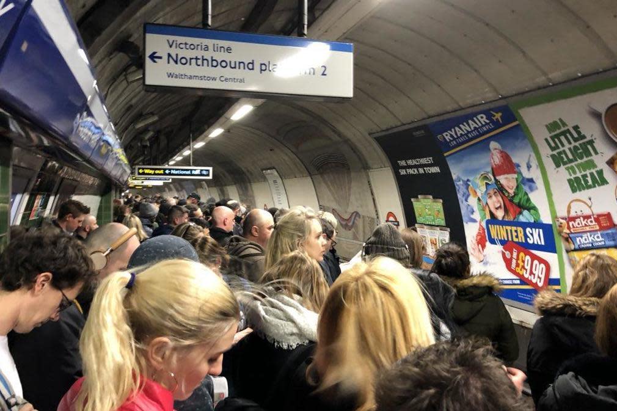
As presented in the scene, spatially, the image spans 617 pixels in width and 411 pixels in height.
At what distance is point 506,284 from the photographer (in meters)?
6.74

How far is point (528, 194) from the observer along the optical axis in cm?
616

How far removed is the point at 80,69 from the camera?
3521mm

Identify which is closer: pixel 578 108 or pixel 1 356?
pixel 1 356

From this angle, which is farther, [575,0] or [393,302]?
[575,0]

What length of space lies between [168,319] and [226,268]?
223cm

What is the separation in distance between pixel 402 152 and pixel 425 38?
9.54 ft

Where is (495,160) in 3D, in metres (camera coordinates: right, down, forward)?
(2.55, -0.62, 6.65)

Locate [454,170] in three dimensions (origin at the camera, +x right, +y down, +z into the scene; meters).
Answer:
(2.27, -0.55, 7.61)

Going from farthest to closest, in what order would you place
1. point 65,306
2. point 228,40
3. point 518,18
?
point 518,18, point 228,40, point 65,306

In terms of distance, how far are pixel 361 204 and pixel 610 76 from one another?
7070mm

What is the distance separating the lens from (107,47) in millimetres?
5559

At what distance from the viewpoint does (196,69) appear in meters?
4.05

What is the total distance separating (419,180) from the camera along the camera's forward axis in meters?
8.65

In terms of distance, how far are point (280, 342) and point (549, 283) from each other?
513cm

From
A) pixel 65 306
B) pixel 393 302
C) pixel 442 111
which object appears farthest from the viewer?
pixel 442 111

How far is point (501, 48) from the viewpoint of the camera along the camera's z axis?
547cm

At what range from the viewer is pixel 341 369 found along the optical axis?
5.00 feet

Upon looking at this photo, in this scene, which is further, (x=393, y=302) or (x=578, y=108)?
(x=578, y=108)

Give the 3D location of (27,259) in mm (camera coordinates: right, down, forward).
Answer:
(-1224, 235, 2133)

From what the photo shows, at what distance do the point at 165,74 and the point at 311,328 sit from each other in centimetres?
287

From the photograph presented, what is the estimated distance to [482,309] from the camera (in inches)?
144

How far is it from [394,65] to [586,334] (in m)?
5.29
